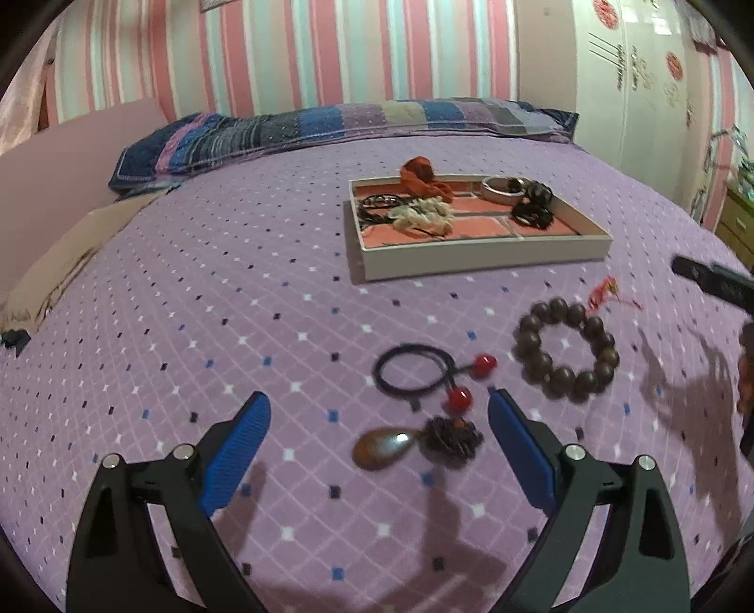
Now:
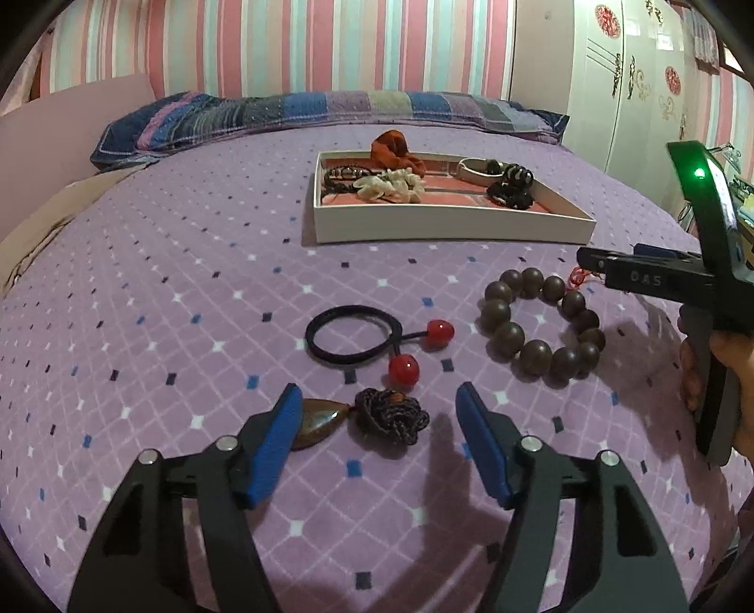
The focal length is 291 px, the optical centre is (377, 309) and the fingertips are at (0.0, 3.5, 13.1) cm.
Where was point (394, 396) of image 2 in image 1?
[457, 422]
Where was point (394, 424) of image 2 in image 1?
[459, 445]
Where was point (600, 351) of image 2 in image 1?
[615, 368]
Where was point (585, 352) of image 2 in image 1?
[602, 372]
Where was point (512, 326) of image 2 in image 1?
[543, 355]
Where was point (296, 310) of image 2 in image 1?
[360, 349]
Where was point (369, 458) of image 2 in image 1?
[438, 470]
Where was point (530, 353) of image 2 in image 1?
[557, 377]
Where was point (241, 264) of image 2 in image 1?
[299, 305]
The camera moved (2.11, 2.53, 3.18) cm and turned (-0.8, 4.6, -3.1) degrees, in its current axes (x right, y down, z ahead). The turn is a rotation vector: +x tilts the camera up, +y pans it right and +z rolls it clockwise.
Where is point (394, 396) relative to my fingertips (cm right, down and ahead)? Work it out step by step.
Match in image 1: (457, 422)
Lens distortion: too large to triangulate
Depth ≈ 12.4 cm
Right of the camera = (x − centre x) × depth / focal length = (394 − 377) × 12.4 / 291 = 0.7 cm
Down from the camera = (y − centre y) × depth / focal length = (396 − 309) × 12.4 / 291 = 3.7 cm
From the fingertips = (right, down, depth) − fingertips = (0.7, 3.7, 12.4) − (0.0, 3.5, 13.1) = (0.7, 0.2, -0.7) cm
Would closing now pinch that exact spot? yes
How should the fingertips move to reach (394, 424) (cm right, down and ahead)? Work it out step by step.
Match in image 1: (459, 445)
Lens distortion: too large to triangulate
Depth ≈ 11.2 cm
Right of the camera ≈ 0.7 cm
Down from the camera ≈ 4.7 cm
From the fingertips = (right, down, depth) − fingertips = (0.7, 4.7, 11.2) − (0.0, 3.5, 13.1) = (0.7, 1.2, -1.9) cm
Would closing now pinch that exact spot? yes
